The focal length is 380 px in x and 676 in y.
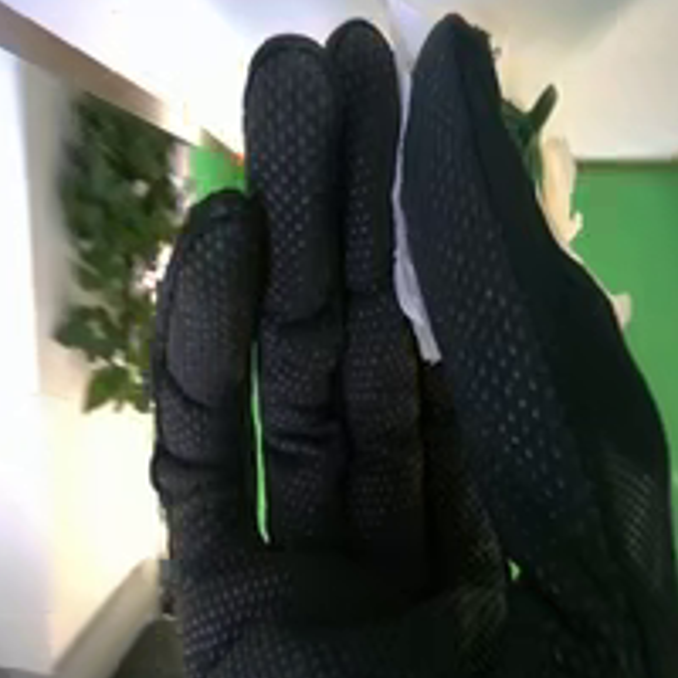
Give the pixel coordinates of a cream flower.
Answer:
(561,184)

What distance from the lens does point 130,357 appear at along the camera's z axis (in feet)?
9.177

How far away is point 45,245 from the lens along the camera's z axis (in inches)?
100.44

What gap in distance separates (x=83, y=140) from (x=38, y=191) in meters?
0.329

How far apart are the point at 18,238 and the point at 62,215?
27.0 cm

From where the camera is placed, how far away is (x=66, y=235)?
8.777 feet

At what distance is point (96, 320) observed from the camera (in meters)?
2.773

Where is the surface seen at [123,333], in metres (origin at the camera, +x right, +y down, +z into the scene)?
(-1.549, -0.020, 2.788)

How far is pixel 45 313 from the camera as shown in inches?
101.19

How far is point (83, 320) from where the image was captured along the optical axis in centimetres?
275.9

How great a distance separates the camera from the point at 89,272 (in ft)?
8.987

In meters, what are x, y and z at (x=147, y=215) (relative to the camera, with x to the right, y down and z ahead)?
(-1.339, -0.488, 2.708)

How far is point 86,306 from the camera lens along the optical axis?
9.086ft
